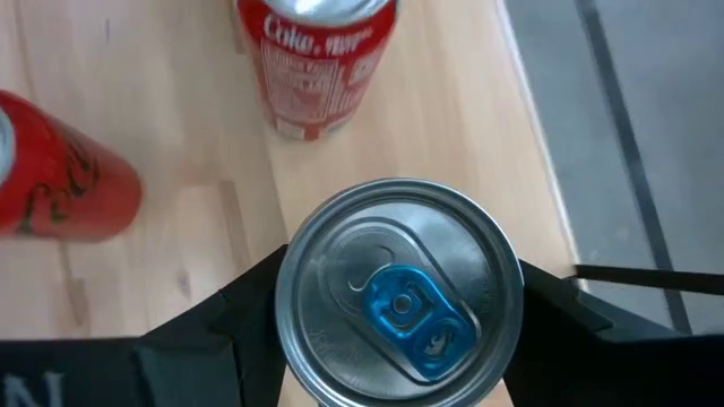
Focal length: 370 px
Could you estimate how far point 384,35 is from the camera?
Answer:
about 14.3 centimetres
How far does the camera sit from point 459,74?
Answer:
about 27.4 centimetres
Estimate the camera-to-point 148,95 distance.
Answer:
about 27.1 centimetres
